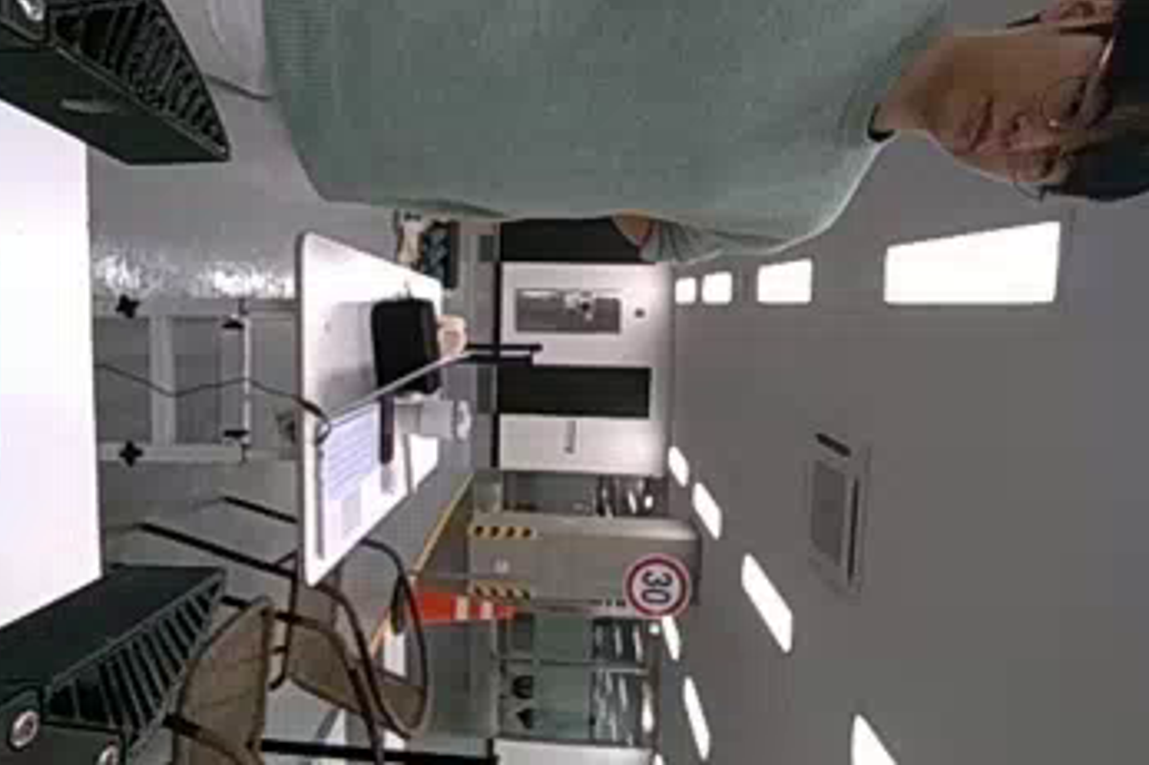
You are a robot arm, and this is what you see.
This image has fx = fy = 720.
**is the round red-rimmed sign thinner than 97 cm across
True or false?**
true

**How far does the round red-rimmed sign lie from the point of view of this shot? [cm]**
488 cm.

